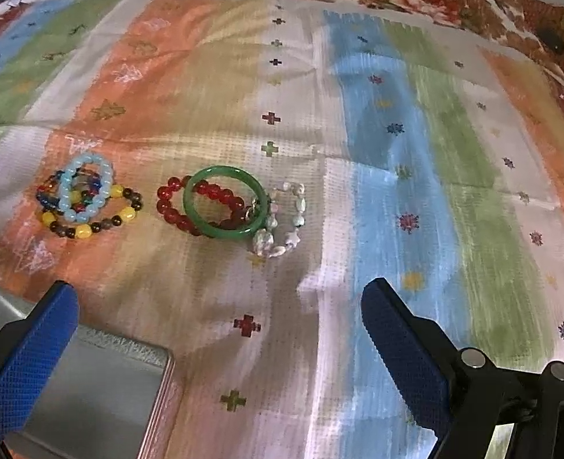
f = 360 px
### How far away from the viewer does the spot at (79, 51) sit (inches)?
15.9

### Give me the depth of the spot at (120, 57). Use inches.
15.9

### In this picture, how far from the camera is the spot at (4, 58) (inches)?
15.2

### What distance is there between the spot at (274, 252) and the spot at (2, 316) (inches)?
8.5

